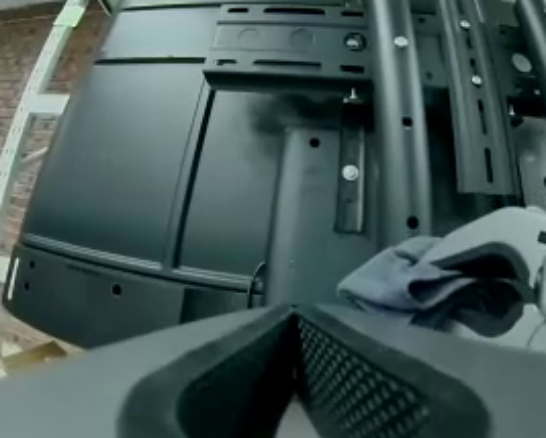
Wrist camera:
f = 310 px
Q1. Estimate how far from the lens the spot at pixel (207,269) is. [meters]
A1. I'd say 0.372m.

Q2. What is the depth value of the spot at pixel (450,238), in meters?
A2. It's 0.186m away.

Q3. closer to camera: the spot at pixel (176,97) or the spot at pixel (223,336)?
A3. The spot at pixel (223,336) is the nearer one.

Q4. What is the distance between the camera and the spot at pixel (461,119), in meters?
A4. Looks like 0.288m.

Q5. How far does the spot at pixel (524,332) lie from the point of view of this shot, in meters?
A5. 0.122m from the camera.

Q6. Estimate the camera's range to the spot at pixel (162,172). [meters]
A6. Roughly 0.402m from the viewpoint.

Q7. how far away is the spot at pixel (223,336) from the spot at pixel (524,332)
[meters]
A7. I get 0.136m.

